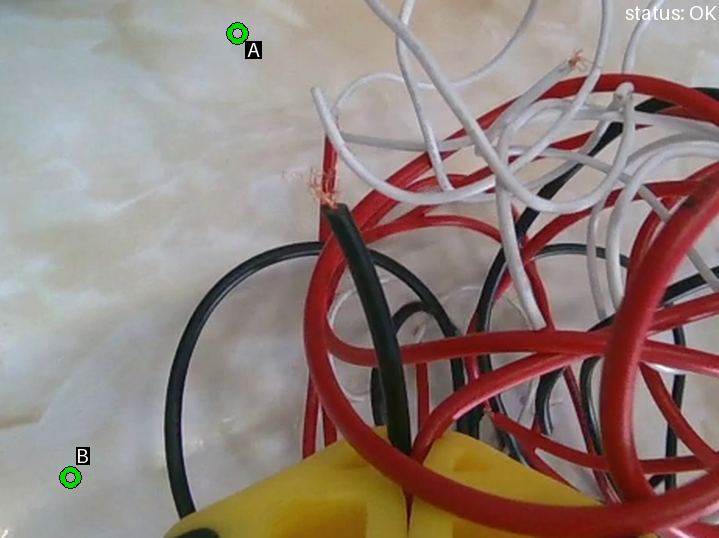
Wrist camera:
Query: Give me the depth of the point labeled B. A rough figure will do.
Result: Roughly 14 centimeters from the viewpoint.
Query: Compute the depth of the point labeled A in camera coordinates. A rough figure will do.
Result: 19 centimeters or so.
